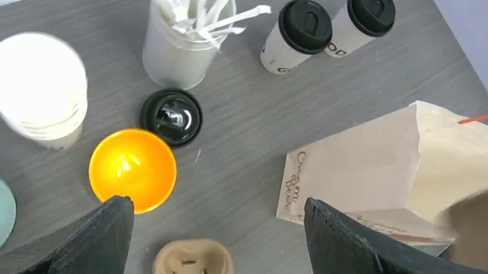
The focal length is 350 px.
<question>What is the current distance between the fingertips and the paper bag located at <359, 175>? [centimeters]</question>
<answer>29.2 centimeters</answer>
